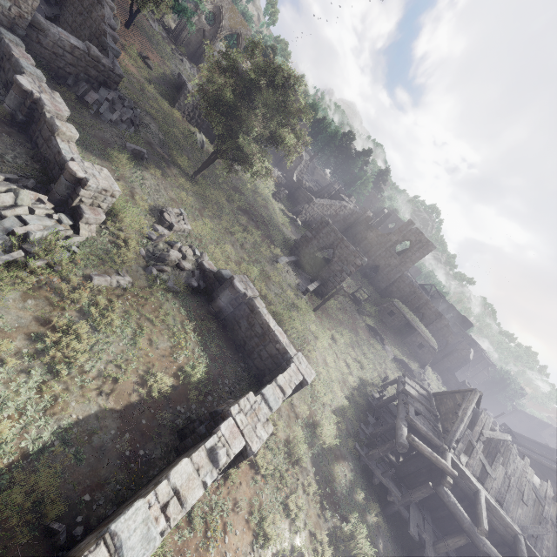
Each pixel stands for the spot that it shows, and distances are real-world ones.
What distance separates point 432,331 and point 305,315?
3258 centimetres

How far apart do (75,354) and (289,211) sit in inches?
1382

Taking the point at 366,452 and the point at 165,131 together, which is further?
the point at 165,131

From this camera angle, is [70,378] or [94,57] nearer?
[70,378]

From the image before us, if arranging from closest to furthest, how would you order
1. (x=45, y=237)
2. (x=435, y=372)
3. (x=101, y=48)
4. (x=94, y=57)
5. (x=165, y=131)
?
(x=45, y=237)
(x=94, y=57)
(x=101, y=48)
(x=165, y=131)
(x=435, y=372)

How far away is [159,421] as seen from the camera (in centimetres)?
838

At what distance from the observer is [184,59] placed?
37438 mm

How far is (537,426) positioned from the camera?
2479 inches

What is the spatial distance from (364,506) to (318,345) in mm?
8735

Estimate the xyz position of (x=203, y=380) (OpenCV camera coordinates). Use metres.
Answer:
(-2.88, 3.91, 10.65)

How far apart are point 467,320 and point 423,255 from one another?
46.3 metres

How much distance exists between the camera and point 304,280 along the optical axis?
26.3 metres

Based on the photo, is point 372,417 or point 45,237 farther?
point 372,417

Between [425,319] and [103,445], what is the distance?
45.9 m

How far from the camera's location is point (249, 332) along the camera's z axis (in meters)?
13.2

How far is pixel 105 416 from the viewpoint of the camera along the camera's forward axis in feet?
24.4

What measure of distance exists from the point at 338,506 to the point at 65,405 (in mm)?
11331

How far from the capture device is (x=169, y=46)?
1442 inches

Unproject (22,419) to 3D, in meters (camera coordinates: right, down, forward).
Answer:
(-5.67, 3.13, 6.16)

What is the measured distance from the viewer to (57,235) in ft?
28.7

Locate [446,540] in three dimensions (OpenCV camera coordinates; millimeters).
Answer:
(7928, 12418, 13180)

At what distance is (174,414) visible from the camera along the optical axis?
8938mm

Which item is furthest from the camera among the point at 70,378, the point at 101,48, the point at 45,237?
the point at 101,48
